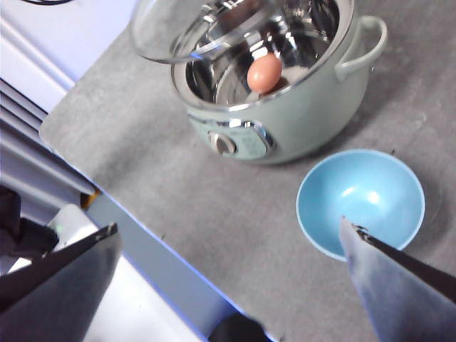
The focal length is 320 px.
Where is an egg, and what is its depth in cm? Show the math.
Location: (265, 70)
Edge pixels: (250, 89), (277, 58)
Span in pixels = √((277 - 250)² + (89 - 58)²) = 41 px
Physical span ≈ 5.3 cm
Depth = focal length · physical span / span in pixels = 320 · 5.3 / 41 = 41.4 cm
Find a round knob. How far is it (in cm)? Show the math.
Location: (222, 144)
Edge pixels: (208, 139), (235, 149)
Span in pixels = √((235 - 208)² + (149 - 139)²) = 29 px
Physical span ≈ 3.5 cm
Depth = focal length · physical span / span in pixels = 320 · 3.5 / 29 = 38.6 cm
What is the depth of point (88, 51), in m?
1.35
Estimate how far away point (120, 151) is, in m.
0.61
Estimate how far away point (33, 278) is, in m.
0.08
